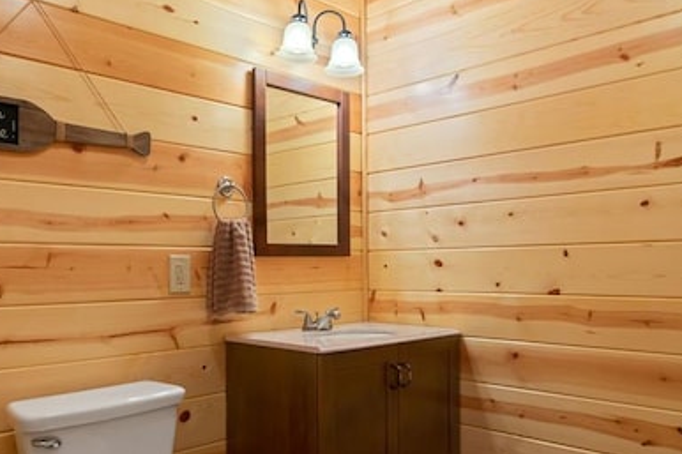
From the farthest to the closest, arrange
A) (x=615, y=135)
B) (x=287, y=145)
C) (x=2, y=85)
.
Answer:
(x=287, y=145), (x=615, y=135), (x=2, y=85)

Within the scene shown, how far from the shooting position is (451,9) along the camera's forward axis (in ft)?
7.94

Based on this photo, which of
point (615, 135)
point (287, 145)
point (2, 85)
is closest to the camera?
point (2, 85)

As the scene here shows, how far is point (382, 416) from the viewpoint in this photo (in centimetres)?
197

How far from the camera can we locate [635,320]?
75.7 inches

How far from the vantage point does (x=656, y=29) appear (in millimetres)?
1922

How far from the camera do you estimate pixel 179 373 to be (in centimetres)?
197

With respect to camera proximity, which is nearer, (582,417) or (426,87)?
(582,417)

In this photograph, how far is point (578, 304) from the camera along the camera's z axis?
2.04 m

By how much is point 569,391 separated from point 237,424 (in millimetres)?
1102

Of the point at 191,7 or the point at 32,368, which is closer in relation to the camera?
the point at 32,368

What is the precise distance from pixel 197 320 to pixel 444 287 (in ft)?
3.12

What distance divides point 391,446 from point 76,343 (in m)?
1.03

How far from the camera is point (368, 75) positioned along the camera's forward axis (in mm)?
2682

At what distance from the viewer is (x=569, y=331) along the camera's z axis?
2052mm

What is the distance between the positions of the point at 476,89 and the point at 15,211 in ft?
5.29

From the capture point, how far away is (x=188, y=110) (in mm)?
2037

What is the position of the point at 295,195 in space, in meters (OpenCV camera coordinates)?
(-0.18, -0.12, 2.37)

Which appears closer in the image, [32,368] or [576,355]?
[32,368]

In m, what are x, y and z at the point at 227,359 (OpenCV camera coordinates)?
(-0.39, 0.45, 2.08)

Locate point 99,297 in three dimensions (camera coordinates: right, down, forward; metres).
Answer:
(-0.71, 0.21, 1.79)

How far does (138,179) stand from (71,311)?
449mm

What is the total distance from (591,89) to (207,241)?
4.42 feet
